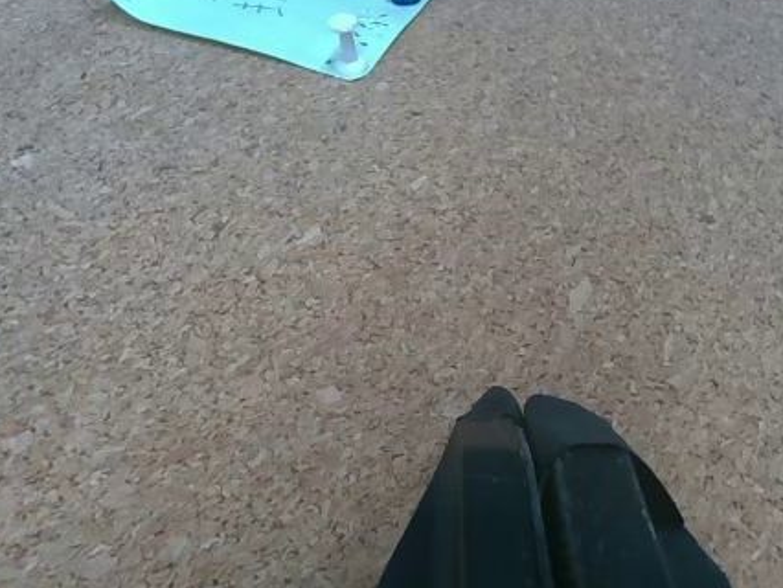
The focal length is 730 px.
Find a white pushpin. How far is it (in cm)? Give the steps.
Location: (346, 61)
Opposite edges: (345, 13), (348, 75)
Apparent size = sqrt((348 - 345)^2 + (75 - 13)^2) = 62 px
True size: about 1.3 cm
Depth = focal length * true size / apparent size = 730 * 1.3 / 62 = 15.3 cm
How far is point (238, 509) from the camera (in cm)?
9.7
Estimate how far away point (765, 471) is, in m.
0.105
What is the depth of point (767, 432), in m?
0.109
